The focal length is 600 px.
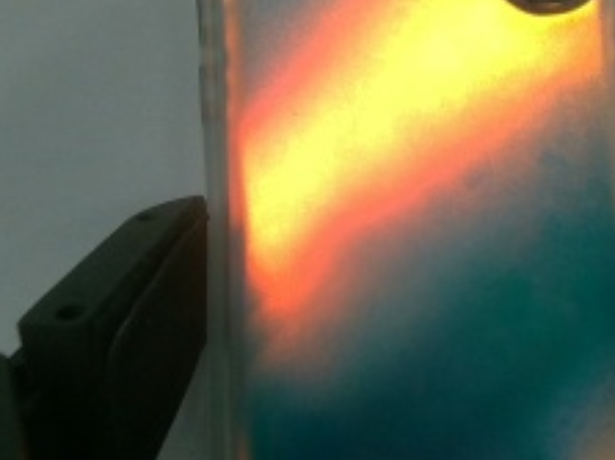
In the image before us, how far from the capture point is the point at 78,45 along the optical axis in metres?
0.110

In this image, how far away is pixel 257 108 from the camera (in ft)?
0.284

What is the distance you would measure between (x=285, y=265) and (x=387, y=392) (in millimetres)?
22

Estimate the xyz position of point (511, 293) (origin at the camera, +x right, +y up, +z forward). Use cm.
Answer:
(2.8, -0.9, 8.0)

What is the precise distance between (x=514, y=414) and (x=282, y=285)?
0.119ft

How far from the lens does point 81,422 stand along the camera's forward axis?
0.232ft

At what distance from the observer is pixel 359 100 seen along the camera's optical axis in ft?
0.279

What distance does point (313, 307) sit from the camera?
0.084 metres

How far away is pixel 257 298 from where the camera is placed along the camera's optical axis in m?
0.085

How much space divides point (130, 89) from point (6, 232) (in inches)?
1.51

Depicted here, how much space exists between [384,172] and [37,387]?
0.049 m

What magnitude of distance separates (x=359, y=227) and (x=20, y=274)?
6.4cm

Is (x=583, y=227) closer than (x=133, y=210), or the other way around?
(x=583, y=227)

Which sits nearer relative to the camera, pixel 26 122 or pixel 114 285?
pixel 114 285

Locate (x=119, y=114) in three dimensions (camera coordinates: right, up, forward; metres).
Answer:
(-0.030, 0.019, 0.099)

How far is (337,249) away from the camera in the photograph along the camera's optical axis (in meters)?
0.084

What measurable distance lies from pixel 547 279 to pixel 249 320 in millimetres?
41

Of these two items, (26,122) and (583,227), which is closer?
(583,227)

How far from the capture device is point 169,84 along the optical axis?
93 mm

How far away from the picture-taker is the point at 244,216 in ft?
0.281

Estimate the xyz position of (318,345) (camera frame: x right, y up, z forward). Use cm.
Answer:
(0.2, -1.6, 8.3)
